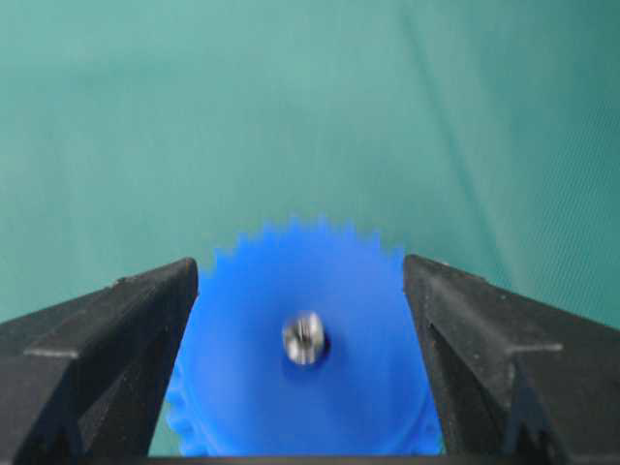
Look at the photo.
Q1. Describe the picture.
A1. Two dark gripper fingers reach in from the sides over a blue gear with a shiny metal shaft at its center, against a green surface.

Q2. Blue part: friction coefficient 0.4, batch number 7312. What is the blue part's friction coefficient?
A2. The blue part's friction coefficient is 0.4.

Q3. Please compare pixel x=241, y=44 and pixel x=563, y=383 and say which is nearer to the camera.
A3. pixel x=563, y=383

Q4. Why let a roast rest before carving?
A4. Resting helps the meat keep its juices when it is cut.

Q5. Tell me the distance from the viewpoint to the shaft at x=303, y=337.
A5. 163 millimetres

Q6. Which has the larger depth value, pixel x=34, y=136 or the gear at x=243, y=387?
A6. pixel x=34, y=136

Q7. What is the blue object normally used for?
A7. Passing on rotation in a machine

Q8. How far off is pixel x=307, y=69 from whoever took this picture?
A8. 257 millimetres

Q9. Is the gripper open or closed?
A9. Open

